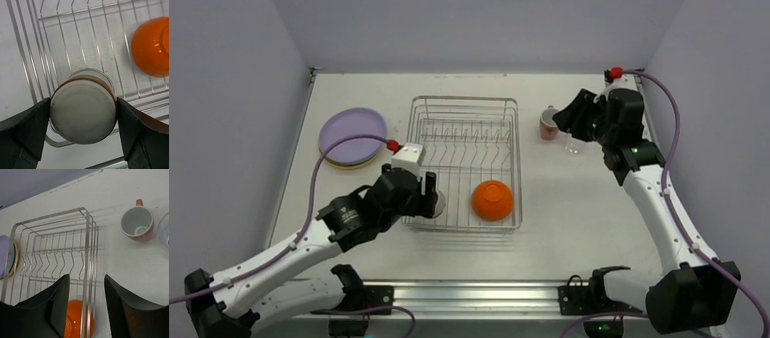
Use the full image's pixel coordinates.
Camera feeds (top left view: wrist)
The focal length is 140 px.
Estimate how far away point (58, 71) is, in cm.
28.6
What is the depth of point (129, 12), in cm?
29.7
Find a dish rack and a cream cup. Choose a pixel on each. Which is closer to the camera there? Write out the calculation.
Dish rack: at (28, 79), depth ≈ 28.1 cm
Cream cup: at (83, 108), depth ≈ 12.7 cm
Comparison: 12.7 < 28.1
Closer: cream cup
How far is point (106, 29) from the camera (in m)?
0.293
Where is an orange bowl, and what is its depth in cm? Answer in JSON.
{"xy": [163, 45], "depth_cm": 22.2}
